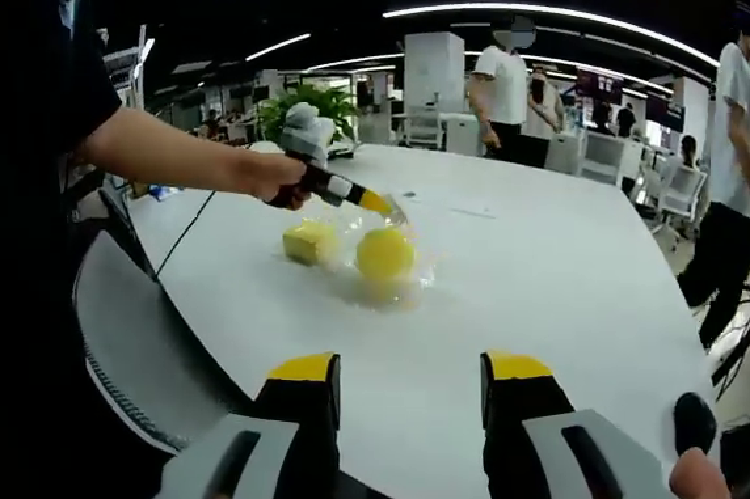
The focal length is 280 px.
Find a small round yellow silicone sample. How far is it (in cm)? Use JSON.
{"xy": [384, 250], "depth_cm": 37.3}
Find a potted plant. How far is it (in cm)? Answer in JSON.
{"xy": [332, 101], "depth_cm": 86.1}
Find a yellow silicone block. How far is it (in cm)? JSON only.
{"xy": [308, 241], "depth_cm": 44.1}
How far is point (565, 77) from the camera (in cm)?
487.3
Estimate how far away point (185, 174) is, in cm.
24.5
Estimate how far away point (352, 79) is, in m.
5.176
